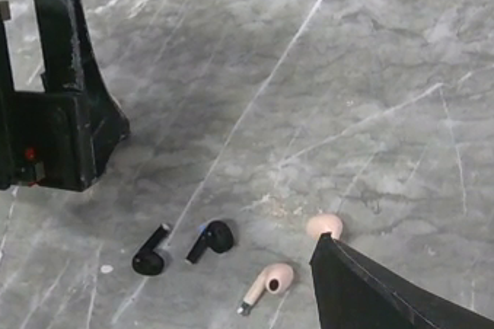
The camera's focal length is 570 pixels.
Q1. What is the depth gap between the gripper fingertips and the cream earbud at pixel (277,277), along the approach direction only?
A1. 7.1cm

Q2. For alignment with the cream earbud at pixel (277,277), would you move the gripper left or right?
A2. Right

